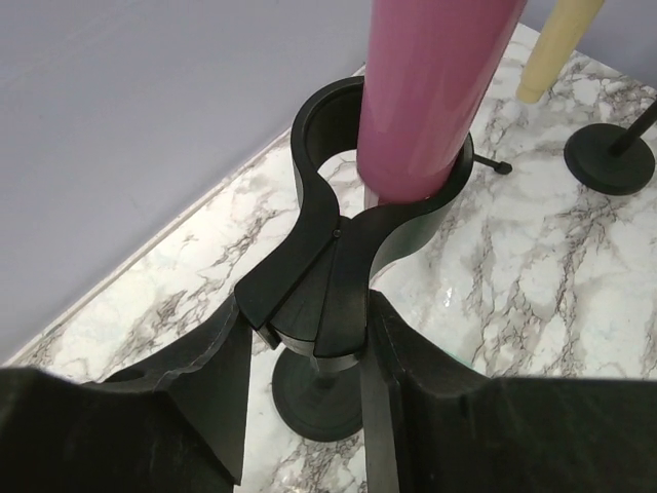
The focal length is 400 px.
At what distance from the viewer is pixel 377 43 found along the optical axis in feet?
0.318

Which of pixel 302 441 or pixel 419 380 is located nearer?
pixel 419 380

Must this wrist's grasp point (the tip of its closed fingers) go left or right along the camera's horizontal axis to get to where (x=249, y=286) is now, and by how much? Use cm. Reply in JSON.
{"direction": "left", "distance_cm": 1.8}

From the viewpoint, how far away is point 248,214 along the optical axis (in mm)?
502

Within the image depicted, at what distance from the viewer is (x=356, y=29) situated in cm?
55.9

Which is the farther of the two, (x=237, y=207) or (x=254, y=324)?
(x=237, y=207)

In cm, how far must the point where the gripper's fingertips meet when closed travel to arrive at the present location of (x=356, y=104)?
7.6

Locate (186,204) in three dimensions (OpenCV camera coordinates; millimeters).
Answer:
(-183, -59, 507)

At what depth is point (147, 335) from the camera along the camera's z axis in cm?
43.6

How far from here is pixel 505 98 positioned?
1.919 feet

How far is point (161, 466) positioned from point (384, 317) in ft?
0.216

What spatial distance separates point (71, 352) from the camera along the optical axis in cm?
42.9

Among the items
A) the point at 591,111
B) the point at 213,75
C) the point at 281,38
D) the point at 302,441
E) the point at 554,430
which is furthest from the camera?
the point at 591,111

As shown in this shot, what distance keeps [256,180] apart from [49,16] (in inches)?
10.86

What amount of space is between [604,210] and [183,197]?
1.729 ft

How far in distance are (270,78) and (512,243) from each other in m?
0.354

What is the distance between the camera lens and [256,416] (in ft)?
1.312

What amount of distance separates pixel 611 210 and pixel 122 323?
601mm

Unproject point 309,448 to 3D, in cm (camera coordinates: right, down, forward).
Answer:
(-2.1, 19.1, 38.7)

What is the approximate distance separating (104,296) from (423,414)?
48.1 cm

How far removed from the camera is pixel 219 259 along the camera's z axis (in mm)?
475

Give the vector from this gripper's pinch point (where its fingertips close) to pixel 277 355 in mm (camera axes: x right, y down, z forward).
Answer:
(-50, 92, 276)

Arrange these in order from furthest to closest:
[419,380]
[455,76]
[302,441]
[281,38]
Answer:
1. [281,38]
2. [302,441]
3. [455,76]
4. [419,380]

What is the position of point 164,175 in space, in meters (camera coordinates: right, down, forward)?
(-0.187, -0.086, 0.450)

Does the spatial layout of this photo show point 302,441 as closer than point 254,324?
No

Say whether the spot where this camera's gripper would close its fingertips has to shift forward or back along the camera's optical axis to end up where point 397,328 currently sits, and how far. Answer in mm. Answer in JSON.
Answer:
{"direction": "back", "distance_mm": 45}

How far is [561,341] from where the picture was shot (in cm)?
43.0
